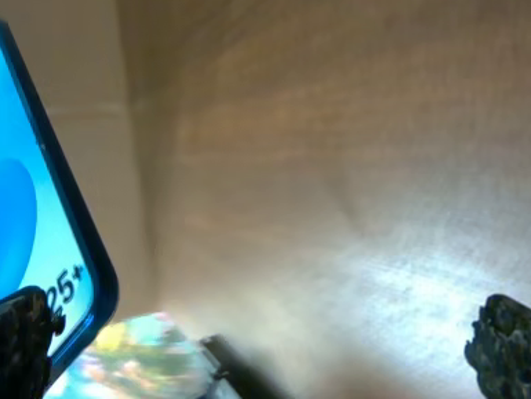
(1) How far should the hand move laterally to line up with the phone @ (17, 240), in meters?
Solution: left by 0.081
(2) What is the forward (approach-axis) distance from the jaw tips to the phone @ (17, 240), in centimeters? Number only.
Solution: 4.5
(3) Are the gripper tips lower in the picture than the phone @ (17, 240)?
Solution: yes
